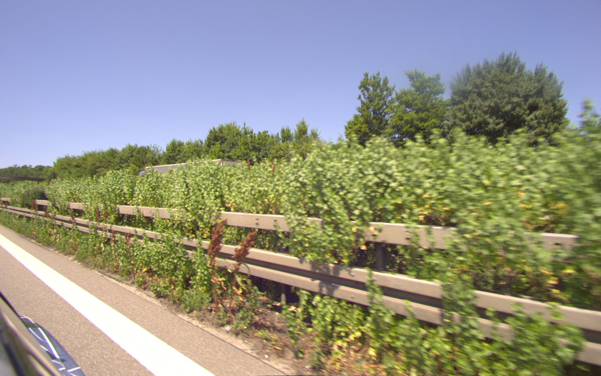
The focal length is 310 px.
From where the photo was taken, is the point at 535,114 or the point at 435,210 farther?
the point at 535,114

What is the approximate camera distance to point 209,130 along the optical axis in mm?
47198

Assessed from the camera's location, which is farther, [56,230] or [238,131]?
[238,131]

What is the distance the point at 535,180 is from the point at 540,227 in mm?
424

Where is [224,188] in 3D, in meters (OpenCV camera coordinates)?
(-1.08, 0.02, 4.71)

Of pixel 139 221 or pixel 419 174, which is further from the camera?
pixel 139 221

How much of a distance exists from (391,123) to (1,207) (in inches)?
1105

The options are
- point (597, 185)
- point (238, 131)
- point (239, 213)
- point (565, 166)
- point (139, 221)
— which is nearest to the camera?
point (597, 185)

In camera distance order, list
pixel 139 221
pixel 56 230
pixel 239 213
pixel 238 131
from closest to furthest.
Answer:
1. pixel 239 213
2. pixel 139 221
3. pixel 56 230
4. pixel 238 131

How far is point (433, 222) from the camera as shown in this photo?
8.99 feet

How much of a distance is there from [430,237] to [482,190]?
0.55 meters

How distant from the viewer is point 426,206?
2.70 m

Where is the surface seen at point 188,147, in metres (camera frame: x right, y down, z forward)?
(-18.65, -6.67, 54.42)

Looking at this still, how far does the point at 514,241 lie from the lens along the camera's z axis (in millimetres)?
2096

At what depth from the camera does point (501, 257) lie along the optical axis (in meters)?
2.09

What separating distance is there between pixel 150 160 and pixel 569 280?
66.8 metres

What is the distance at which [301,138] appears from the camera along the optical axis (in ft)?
122

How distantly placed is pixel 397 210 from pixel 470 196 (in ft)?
2.12

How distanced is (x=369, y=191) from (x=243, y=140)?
149 feet

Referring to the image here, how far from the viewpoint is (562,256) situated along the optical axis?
188 centimetres

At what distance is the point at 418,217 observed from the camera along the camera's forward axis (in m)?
2.80

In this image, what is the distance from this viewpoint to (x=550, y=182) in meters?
2.11

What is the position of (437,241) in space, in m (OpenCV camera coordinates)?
(1.13, 0.42, 2.49)
